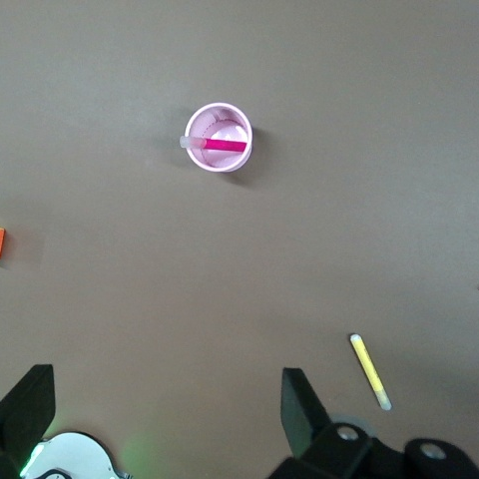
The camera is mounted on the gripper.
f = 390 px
| lateral correction for the pink marker | 0.4 centimeters to the right |
| forward gripper travel left to the pink marker | 36.7 centimeters |
